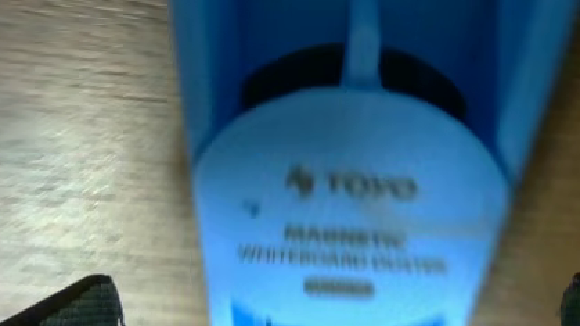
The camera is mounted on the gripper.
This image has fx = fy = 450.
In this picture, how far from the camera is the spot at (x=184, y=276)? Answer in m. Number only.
0.128
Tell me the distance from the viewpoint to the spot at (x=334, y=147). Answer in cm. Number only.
6.6
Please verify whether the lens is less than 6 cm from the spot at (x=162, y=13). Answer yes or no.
No
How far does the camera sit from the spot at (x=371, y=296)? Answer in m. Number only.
0.081
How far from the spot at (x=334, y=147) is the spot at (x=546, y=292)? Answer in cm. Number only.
8.9
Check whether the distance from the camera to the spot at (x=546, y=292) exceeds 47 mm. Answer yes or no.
Yes
